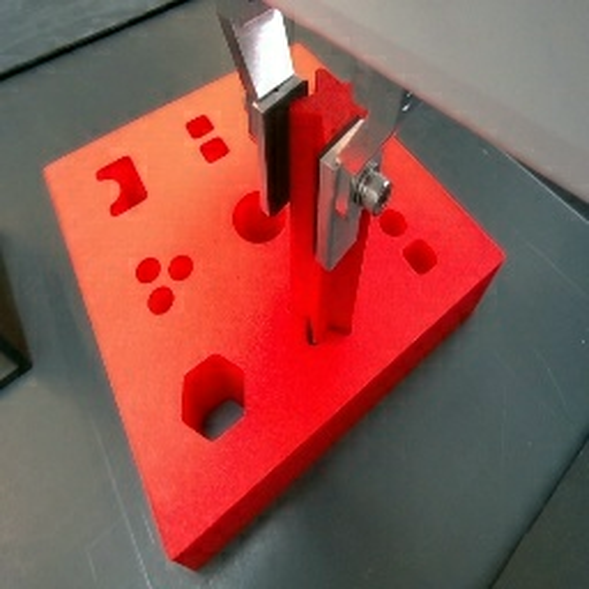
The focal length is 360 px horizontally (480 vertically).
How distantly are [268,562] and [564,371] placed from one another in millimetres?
215

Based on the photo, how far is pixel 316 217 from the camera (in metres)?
0.144

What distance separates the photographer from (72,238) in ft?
0.743

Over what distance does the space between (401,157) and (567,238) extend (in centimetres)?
15.5

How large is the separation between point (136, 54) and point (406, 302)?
380 mm

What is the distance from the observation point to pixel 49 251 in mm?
286

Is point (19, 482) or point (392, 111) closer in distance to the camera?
point (392, 111)

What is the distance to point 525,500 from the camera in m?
0.206

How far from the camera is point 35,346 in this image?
0.250 meters

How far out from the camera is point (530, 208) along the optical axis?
0.305m

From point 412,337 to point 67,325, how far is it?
0.235 metres

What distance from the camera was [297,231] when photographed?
0.157 metres

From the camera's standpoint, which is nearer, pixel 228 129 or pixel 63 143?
pixel 228 129

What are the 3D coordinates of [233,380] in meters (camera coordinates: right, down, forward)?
(-0.031, 0.037, 0.206)

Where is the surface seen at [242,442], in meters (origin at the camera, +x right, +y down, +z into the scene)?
(-0.022, 0.053, 0.172)

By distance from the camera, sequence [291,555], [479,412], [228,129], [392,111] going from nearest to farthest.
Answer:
[392,111]
[291,555]
[479,412]
[228,129]

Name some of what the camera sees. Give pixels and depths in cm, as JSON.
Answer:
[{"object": "large red block", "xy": [300, 438], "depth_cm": 17.4}]

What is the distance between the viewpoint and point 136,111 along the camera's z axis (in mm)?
363
